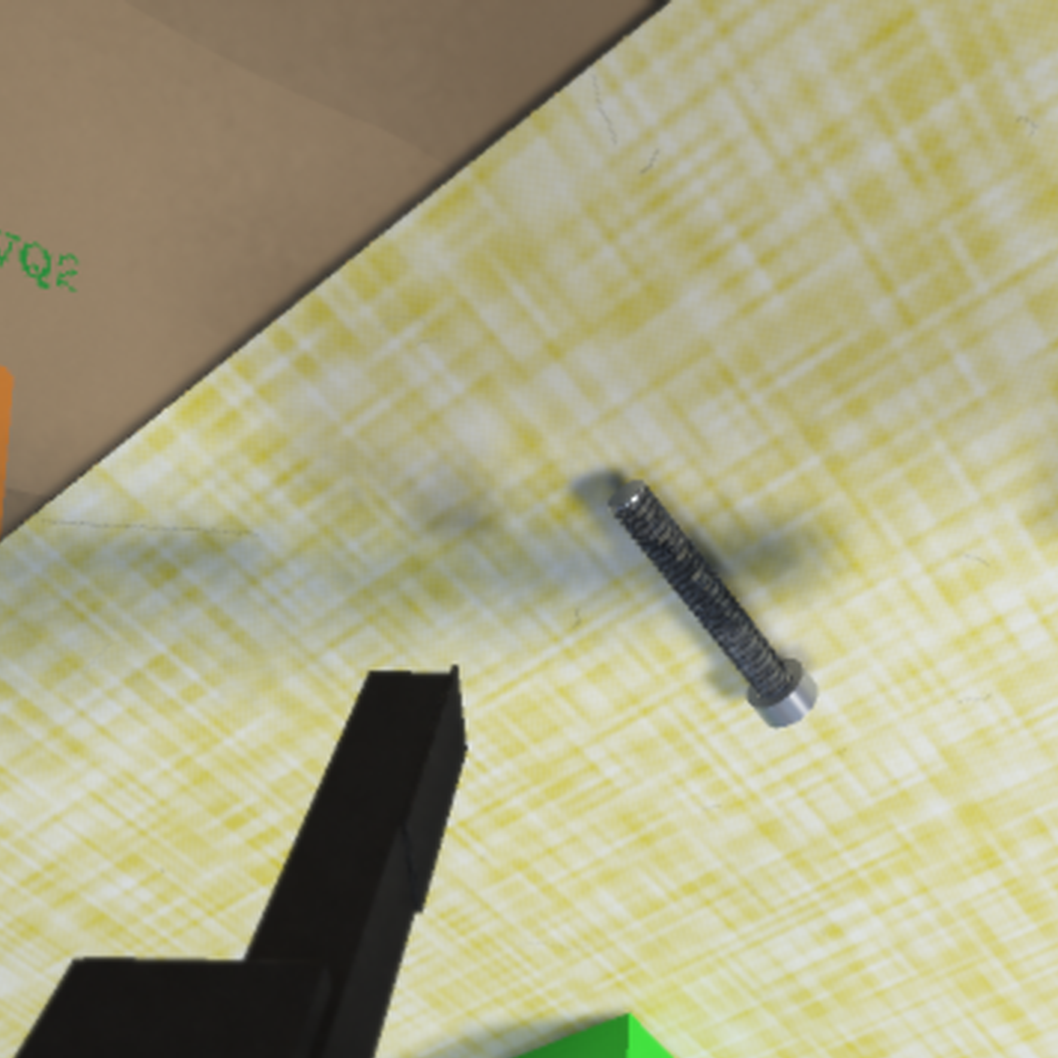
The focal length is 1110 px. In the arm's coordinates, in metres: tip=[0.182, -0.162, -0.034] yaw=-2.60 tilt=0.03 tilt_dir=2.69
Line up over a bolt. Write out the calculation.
Bolt: pixel (716, 606)
Going straight down, the gripper lands at: (758, 540)
Error right in the image ≈ -0.005 m
Error up in the image ≈ -0.006 m
Image right, in the arm's axes = (cos(yaw), sin(yaw)) = (cos(-2.60), sin(-2.60)) = (-0.857, -0.516)
Image up, in the arm's axes = (-sin(yaw), cos(yaw)) = (0.516, -0.857)
Move = error right × image right + error up × image up = -0.005 × (-0.857, -0.516) + (-0.006) × (0.516, -0.857) = (0.001, 0.008) m
Goal = tip + move = (0.182, -0.162) + (0.001, 0.008) = (0.183, -0.154) m
Distance to move = √(0.001² + 0.008²) = 0.008 m
Lined up before the move (within 0.02 m)? 0.008 < 0.02, so yes
